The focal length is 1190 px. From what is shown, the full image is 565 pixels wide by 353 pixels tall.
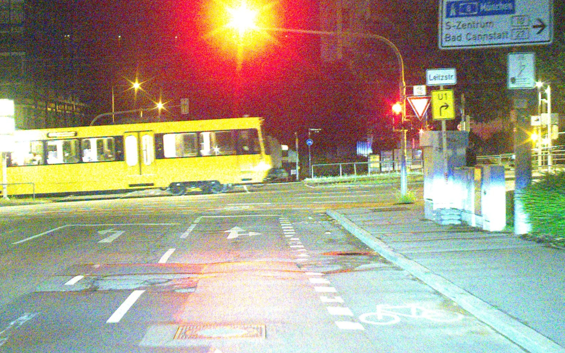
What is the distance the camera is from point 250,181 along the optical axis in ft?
181

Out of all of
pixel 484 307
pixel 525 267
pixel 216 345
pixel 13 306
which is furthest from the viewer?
pixel 525 267

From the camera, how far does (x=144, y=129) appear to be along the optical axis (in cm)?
5542

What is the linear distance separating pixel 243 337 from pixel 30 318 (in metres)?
2.70

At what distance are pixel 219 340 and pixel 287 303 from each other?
2673mm

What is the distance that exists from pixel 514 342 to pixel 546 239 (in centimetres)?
902

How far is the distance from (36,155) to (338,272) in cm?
4389

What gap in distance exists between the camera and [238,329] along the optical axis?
423 inches

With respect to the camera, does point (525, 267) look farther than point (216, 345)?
Yes

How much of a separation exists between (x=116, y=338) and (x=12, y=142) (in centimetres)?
4485

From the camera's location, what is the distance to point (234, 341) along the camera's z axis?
10.1 meters

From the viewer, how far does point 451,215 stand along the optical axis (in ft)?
78.0

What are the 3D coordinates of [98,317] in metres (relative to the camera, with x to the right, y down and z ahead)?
(-1.83, 1.39, 11.87)

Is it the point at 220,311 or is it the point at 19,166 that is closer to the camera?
the point at 220,311

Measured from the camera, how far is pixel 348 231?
24858 mm

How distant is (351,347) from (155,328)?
6.73 feet

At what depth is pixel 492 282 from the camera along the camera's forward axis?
13.5 m

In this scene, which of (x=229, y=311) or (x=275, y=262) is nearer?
(x=229, y=311)

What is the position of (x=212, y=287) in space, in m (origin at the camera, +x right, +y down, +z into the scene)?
(-0.85, 1.35, 14.60)

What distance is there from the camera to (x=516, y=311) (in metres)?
11.2

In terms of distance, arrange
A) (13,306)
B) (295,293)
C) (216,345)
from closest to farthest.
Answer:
(216,345) → (13,306) → (295,293)

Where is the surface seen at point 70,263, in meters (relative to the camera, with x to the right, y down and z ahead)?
(-3.18, 1.30, 17.92)

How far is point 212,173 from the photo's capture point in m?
55.1
